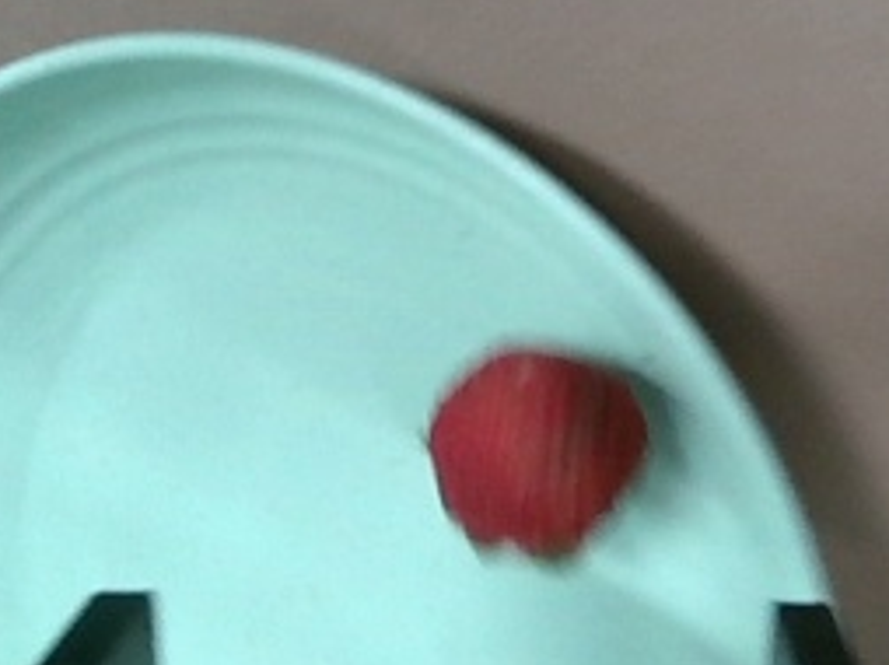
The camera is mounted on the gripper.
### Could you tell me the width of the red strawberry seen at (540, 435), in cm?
Best guess: 3.1 cm.

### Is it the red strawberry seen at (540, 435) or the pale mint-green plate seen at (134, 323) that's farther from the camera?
The more distant is the pale mint-green plate.

